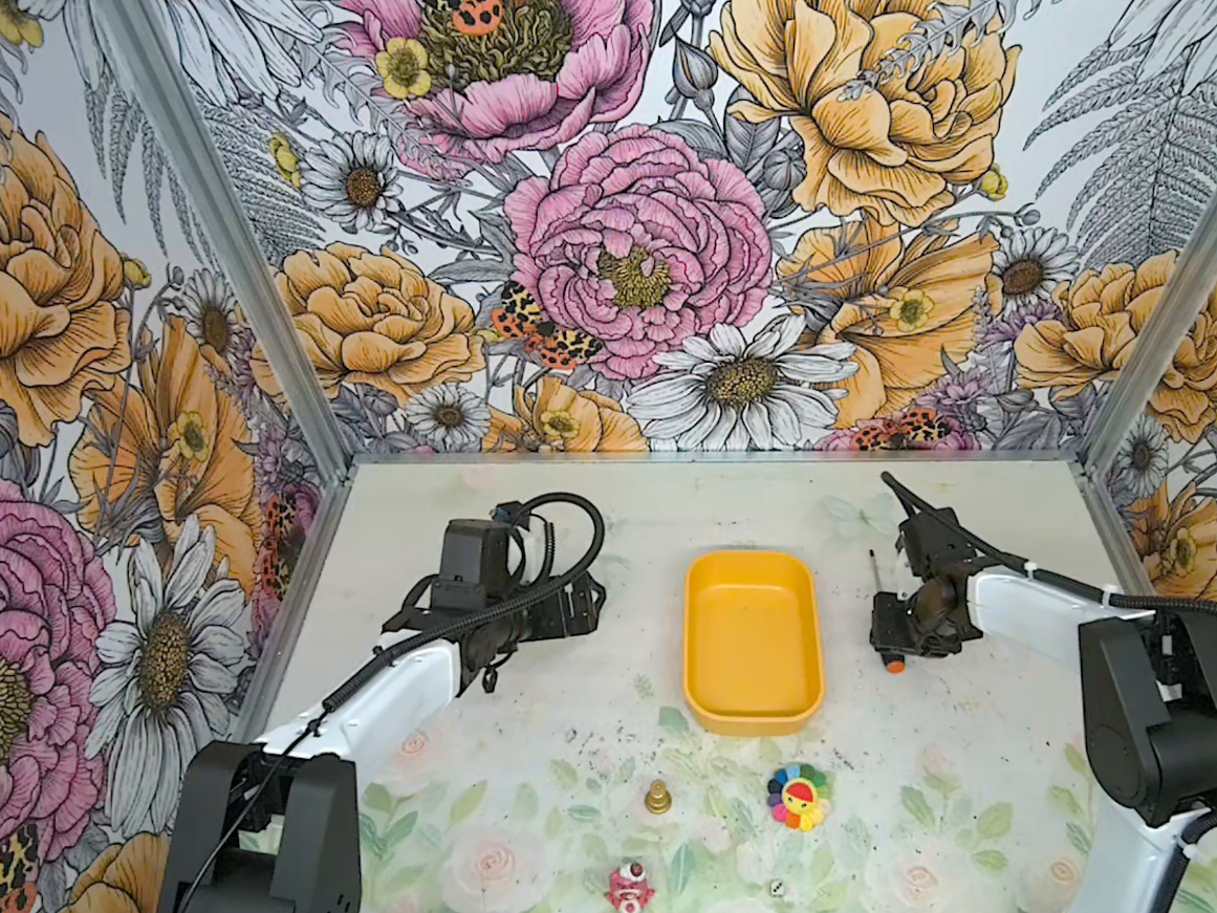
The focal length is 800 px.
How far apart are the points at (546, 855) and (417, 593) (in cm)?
33.6
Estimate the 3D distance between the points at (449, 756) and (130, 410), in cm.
49.5
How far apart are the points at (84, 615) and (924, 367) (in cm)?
104.7
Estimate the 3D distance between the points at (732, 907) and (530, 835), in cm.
22.9
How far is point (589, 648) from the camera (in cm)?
102.7
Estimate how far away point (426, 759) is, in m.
0.931
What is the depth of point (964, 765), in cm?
93.3
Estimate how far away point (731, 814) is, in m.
0.884
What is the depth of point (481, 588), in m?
0.709
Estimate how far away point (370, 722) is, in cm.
52.3
